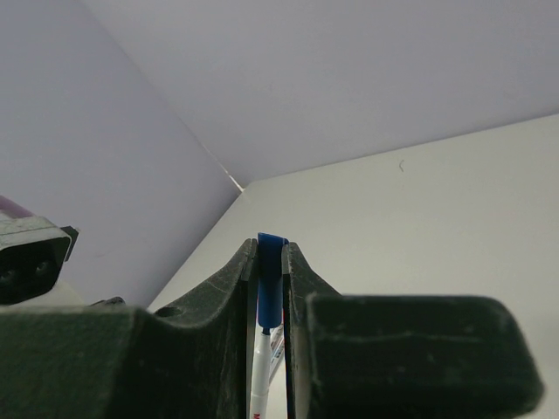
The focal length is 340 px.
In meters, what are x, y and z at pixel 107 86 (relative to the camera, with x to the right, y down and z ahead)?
(-0.410, -0.276, 0.783)

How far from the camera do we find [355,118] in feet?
2.145

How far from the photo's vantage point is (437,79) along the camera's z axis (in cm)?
53.0

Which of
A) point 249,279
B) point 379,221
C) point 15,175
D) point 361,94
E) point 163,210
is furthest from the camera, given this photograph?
point 163,210

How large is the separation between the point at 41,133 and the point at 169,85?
297mm

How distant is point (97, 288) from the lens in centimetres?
73.3

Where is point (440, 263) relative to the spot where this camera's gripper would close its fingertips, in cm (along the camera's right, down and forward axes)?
(18.6, 5.0, 25.4)

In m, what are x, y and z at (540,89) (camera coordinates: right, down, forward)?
(0.355, -0.164, 0.475)

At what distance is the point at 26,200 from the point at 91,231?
5.14 inches

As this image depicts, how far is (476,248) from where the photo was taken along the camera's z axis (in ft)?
1.282

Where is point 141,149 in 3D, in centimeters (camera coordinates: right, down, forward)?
(-35.0, -13.8, 82.5)

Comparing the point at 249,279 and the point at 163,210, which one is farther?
the point at 163,210

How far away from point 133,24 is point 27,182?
397mm

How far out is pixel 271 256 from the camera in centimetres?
14.5

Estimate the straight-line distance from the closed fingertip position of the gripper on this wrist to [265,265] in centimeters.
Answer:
1.1

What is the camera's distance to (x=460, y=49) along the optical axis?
48.4 cm

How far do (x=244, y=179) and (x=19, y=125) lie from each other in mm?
519

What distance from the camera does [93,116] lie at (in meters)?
0.757

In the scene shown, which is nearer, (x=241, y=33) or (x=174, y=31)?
(x=241, y=33)

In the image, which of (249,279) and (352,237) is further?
(352,237)

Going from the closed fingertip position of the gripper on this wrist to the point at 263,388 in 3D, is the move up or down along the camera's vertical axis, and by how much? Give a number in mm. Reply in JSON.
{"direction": "down", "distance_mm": 69}

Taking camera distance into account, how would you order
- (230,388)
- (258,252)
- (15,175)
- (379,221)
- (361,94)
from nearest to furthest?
(230,388) < (258,252) < (379,221) < (361,94) < (15,175)

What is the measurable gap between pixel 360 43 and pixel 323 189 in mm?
278

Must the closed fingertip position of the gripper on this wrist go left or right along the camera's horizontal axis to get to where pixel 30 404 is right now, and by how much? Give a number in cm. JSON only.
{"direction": "left", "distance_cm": 1.9}

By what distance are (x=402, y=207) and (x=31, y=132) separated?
2.344ft

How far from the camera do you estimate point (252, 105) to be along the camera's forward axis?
0.755 meters

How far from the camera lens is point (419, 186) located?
1.755 ft
